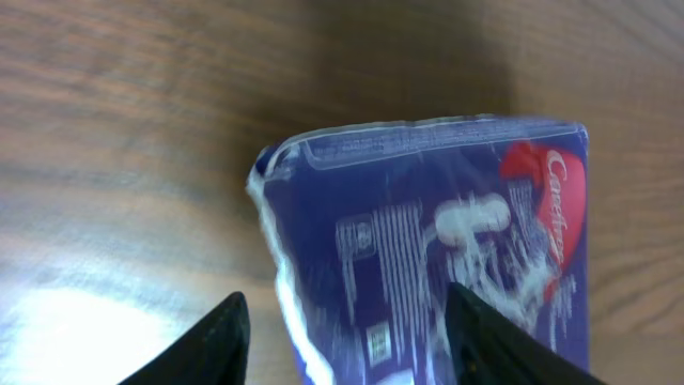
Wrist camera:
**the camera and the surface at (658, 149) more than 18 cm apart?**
yes

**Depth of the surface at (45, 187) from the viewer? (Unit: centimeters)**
Around 11.9 cm.

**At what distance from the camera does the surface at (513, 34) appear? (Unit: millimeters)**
I'd say 186 mm.

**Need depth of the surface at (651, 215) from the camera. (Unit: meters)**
Around 0.244 m.

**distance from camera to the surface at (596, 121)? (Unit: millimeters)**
Approximately 216 mm.

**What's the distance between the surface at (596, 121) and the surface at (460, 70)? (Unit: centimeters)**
About 10.9 cm, straight-line.

